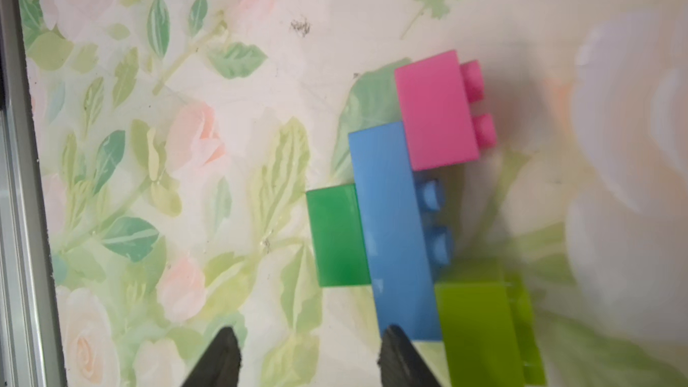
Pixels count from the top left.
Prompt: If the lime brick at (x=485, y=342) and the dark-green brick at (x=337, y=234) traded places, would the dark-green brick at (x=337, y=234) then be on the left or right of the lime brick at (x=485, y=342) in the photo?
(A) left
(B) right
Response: B

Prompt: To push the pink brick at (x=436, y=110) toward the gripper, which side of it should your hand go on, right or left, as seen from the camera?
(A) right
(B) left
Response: A

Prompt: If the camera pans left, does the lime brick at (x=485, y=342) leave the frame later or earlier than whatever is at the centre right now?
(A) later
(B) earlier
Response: B

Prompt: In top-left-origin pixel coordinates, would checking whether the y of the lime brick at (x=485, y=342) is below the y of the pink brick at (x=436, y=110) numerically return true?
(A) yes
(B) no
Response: B

